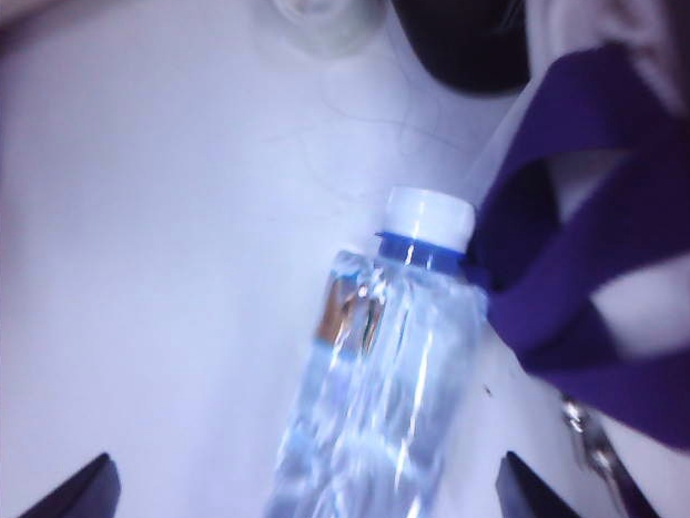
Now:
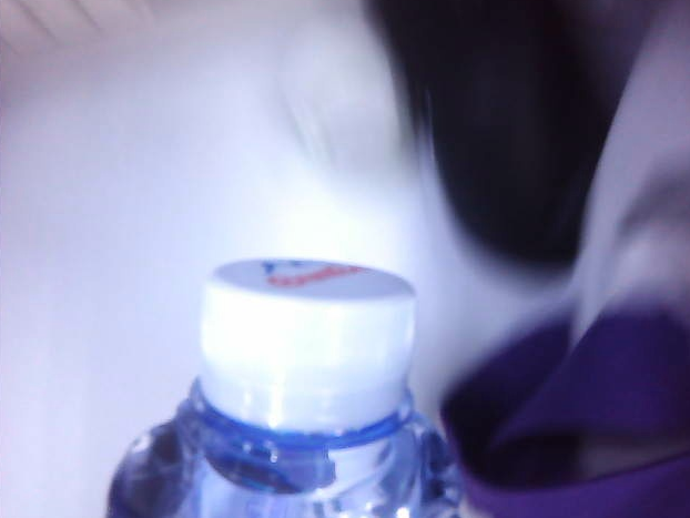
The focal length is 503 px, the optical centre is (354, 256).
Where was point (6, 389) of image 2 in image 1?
[46, 289]
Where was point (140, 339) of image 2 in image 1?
[155, 220]
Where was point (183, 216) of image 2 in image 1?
[173, 99]
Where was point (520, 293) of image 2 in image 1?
[494, 103]
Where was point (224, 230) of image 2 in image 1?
[212, 103]
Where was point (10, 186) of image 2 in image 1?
[17, 106]
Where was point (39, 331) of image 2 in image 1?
[66, 231]
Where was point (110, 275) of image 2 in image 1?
[118, 167]
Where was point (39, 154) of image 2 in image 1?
[37, 71]
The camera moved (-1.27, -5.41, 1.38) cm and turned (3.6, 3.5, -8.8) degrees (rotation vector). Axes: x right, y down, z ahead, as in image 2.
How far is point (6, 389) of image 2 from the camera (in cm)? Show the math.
Same point in image 1: (46, 289)
Lens distortion: small
Without the rotation = (46, 289) rotated by (-3.6, -3.5, 8.8) degrees = (-3, 271)
Parallax in y = 271 - 389 = -118 px
Pixels from centre = 271 - 256 = 15 px
Depth = (focal length · move down - pixels from centre · move ahead) / parallax = (503 · (-5.41) - 15 · 1.38) / (-118) = (-2721.23 - 20.7) / (-118) = -2741.93 / (-118) = 23.2 cm
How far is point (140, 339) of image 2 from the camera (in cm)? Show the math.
Same point in image 1: (155, 220)
Lens distortion: small
Without the rotation = (155, 220) rotated by (-3.6, -3.5, 8.8) degrees = (125, 218)
Parallax in y = 218 - 339 = -121 px
Pixels from centre = 218 - 256 = -38 px
Depth = (focal length · move down - pixels from centre · move ahead) / parallax = (503 · (-5.41) - (-38) · 1.38) / (-121) = (-2721.23 - (-52.44)) / (-121) = -2668.79 / (-121) = 22.1 cm
